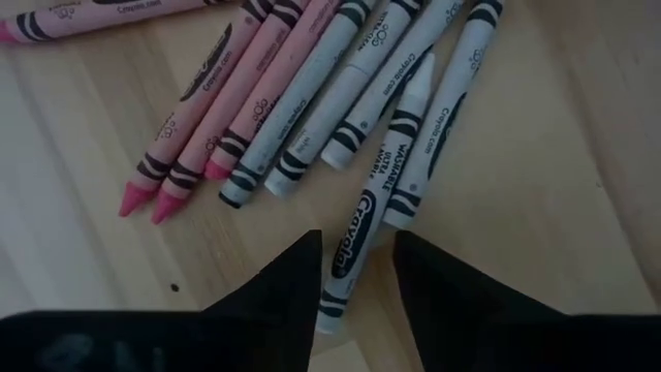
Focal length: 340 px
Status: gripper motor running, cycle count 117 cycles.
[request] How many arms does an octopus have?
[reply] Eight arms
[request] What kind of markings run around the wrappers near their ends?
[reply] There are dark wavy bands around the wrappers near their ends.
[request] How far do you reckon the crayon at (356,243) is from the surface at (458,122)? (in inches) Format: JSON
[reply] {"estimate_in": 1.7}
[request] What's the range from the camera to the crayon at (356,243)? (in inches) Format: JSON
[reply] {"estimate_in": 3.7}
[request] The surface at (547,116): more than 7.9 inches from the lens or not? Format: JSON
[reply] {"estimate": false}
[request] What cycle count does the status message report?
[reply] 117 cycles
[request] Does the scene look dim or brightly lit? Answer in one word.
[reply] Dim
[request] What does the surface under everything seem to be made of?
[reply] Light-coloured wood
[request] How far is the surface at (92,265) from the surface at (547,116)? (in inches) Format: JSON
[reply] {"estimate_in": 5.6}
